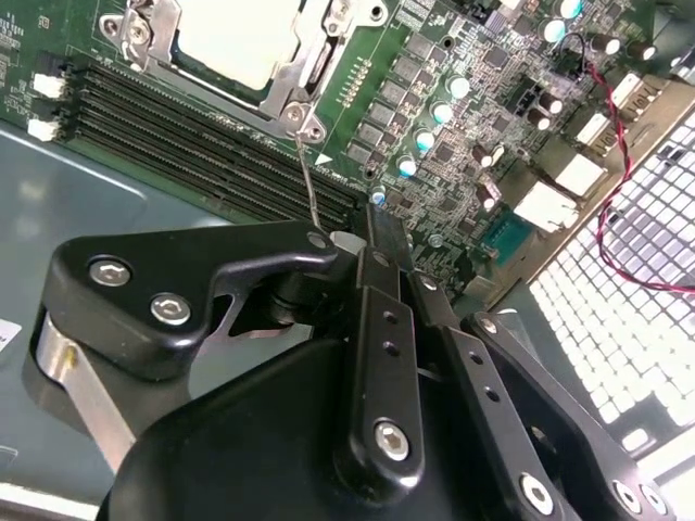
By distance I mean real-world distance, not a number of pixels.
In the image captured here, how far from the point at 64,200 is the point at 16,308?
5.29 inches

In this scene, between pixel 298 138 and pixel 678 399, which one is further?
pixel 298 138

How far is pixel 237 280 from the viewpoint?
3.61 inches

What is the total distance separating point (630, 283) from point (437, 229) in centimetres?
9.6

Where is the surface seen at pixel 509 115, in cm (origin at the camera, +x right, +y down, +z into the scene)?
(7.4, -6.5, 19.4)

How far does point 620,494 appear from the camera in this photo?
0.249 ft

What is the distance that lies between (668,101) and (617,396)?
0.117 m

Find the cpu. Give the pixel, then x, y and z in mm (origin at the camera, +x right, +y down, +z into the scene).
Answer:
(235, 38), at (-44, -88, 171)

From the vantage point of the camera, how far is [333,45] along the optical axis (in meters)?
0.175

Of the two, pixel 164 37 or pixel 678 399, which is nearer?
pixel 678 399

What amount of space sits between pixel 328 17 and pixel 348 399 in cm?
15.5

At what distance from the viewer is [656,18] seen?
172mm

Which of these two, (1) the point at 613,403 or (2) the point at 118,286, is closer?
(2) the point at 118,286

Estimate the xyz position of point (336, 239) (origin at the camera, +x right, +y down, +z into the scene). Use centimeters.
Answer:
(-0.3, -0.6, 12.6)

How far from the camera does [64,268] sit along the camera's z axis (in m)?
0.068

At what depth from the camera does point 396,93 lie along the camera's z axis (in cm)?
18.3

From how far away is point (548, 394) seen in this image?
9.7 cm

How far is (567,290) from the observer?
0.178m
